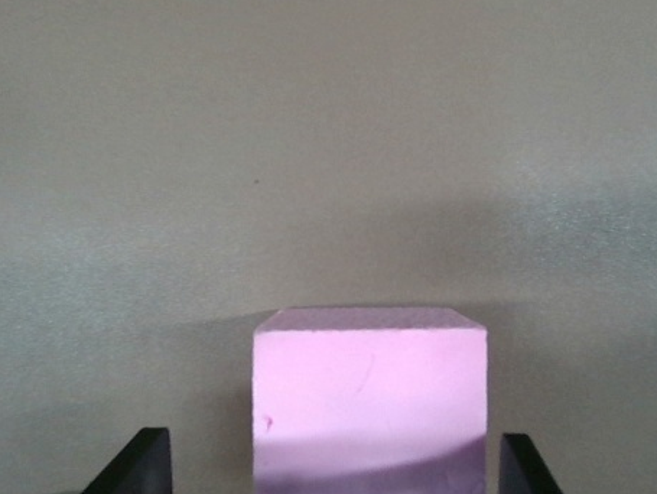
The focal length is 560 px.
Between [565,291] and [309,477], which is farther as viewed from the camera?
[565,291]

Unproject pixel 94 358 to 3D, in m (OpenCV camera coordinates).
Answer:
(-0.083, 0.040, 0.205)

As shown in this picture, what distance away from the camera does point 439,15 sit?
0.20m

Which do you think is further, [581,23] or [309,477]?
[581,23]

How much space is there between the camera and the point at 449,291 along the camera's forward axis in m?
0.20

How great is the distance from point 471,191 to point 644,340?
0.09 metres

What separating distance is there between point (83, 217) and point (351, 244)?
0.10 meters

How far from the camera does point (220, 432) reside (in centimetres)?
20.3

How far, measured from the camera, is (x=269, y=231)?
0.670 ft

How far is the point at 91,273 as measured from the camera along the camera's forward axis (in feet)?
0.68

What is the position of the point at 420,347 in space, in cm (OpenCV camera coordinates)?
(2.4, 2.6, 14.3)

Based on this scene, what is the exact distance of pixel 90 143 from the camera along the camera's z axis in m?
0.21

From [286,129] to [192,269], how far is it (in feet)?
0.20

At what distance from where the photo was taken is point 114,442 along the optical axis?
204 mm

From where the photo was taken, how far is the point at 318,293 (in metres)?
0.20

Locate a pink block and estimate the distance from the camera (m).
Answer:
[370, 439], 0.142 m

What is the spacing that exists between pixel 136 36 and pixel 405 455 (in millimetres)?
171
